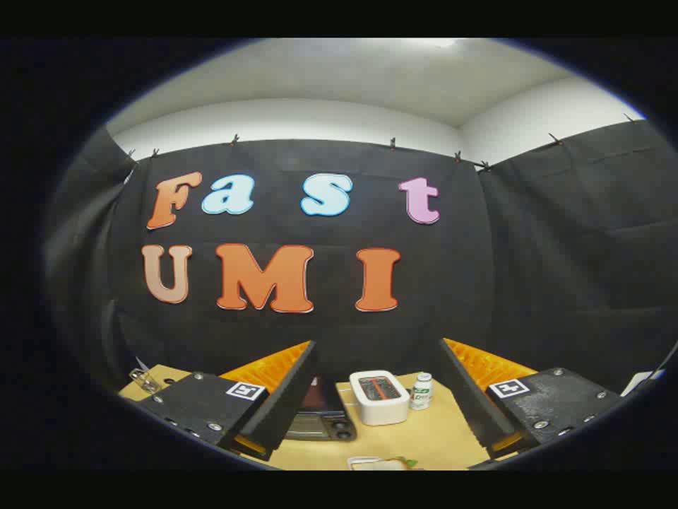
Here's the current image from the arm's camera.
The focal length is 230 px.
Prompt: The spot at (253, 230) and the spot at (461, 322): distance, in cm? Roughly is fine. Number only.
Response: 88

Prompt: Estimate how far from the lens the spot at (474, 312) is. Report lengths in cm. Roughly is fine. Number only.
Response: 80

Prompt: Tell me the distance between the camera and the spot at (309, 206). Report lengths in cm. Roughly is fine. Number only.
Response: 80

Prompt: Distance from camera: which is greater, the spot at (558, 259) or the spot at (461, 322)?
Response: spot at (461, 322)

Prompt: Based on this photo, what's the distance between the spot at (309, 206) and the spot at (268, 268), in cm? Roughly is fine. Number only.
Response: 28

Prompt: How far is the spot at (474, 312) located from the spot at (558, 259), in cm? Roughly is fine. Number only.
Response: 43

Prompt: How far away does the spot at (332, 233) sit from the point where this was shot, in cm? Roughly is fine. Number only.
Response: 79

